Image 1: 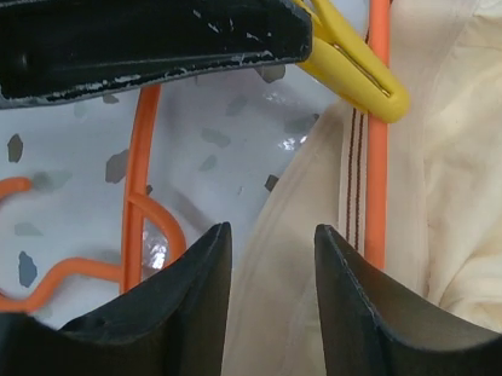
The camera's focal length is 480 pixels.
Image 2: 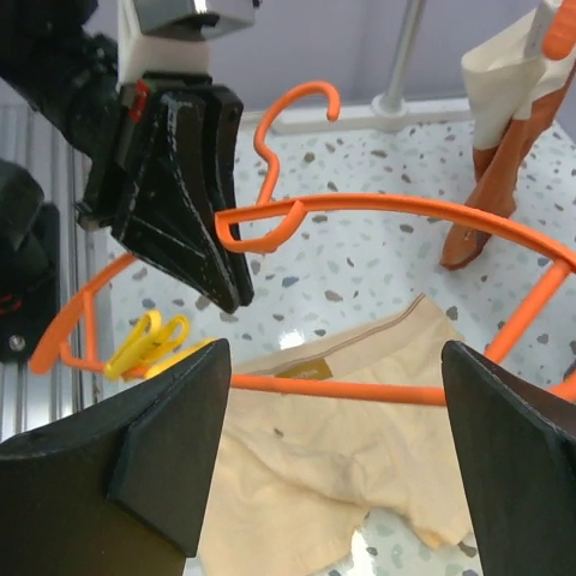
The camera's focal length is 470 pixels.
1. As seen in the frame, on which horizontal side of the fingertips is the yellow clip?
left
